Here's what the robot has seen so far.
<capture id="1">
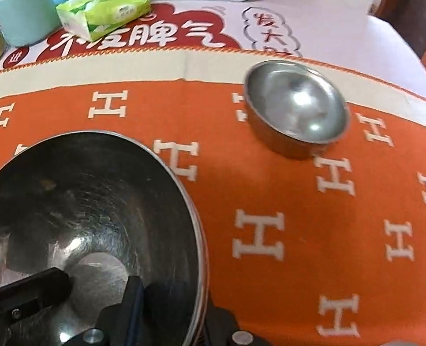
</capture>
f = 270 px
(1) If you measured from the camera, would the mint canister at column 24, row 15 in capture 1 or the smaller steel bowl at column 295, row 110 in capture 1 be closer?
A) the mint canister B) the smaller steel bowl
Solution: B
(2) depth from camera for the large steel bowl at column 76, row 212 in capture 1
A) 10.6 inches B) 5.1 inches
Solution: B
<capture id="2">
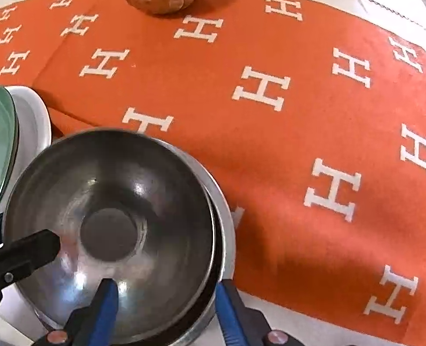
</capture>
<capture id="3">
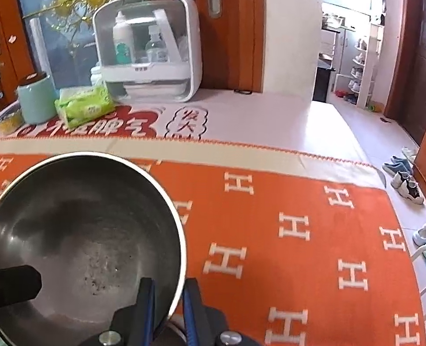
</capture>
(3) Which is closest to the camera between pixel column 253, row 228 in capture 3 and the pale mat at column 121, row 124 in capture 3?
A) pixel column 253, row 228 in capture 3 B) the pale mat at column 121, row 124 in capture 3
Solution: A
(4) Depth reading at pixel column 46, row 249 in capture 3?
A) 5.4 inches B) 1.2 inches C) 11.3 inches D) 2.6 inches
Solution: A
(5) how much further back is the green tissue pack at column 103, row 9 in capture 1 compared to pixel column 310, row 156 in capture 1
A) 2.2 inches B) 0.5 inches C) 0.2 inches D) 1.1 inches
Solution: A
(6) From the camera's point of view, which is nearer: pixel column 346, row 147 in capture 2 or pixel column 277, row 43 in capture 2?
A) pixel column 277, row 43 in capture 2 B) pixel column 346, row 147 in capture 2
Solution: B
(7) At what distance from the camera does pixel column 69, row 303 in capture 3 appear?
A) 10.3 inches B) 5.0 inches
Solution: B
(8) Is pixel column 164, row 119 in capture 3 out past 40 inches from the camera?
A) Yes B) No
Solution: B
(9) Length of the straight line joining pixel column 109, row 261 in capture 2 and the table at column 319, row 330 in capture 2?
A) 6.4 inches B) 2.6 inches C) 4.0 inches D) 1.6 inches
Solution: A
